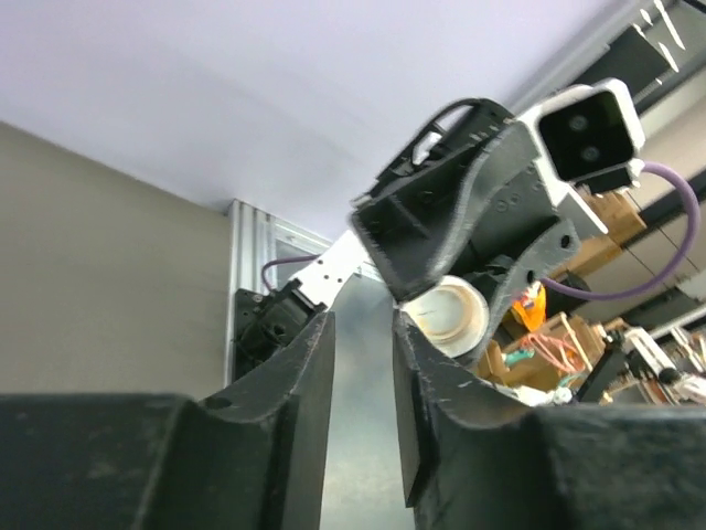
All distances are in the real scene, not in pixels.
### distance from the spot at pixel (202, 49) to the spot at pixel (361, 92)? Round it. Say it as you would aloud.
Ten inches.

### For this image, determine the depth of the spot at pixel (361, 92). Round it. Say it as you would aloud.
Twenty-eight inches.

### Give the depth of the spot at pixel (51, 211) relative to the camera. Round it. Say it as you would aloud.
Twenty-three inches.

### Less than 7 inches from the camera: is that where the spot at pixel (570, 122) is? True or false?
False.

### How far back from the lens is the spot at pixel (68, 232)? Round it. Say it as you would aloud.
Twenty-three inches.

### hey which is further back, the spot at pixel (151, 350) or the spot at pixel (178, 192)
The spot at pixel (178, 192).

